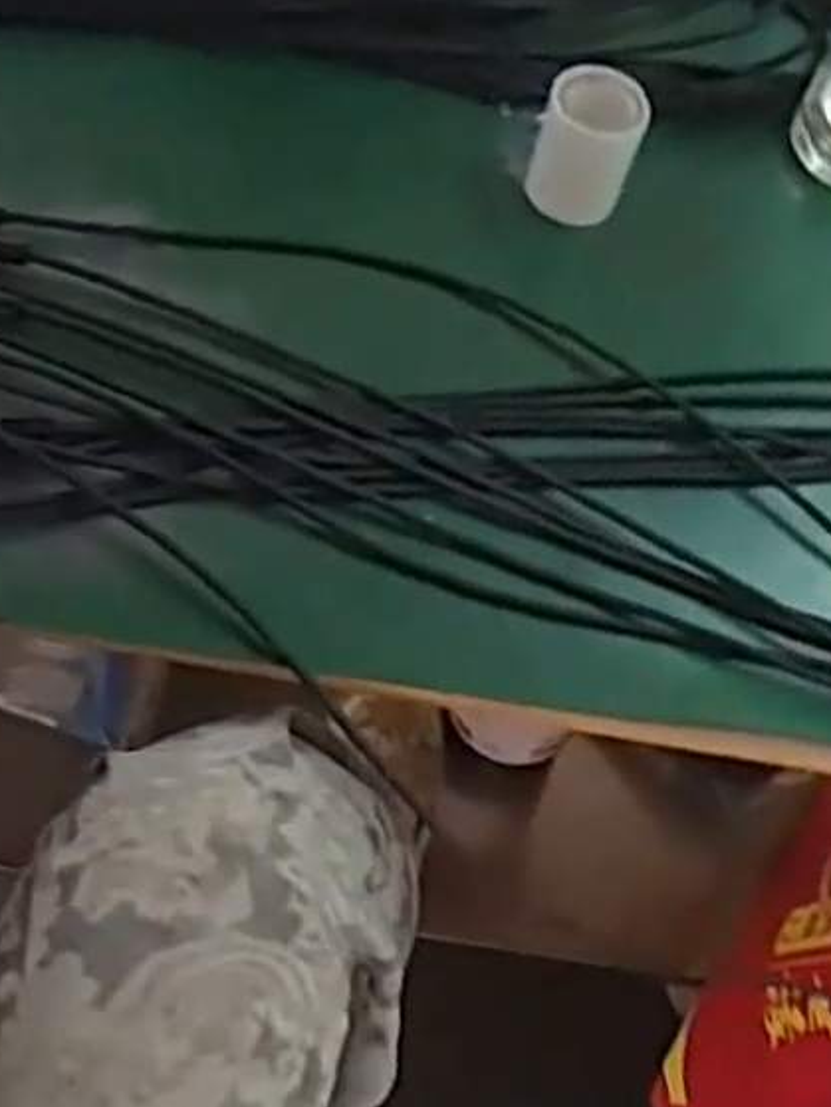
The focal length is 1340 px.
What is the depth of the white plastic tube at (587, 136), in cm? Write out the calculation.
Edges: (616, 69), (555, 223)
True span ≈ 7.2 cm
Span in the image = √((616 - 555)² + (223 - 69)²) = 166 px
Depth = focal length · true span / span in the image = 1340 · 7.2 / 166 = 58.1 cm
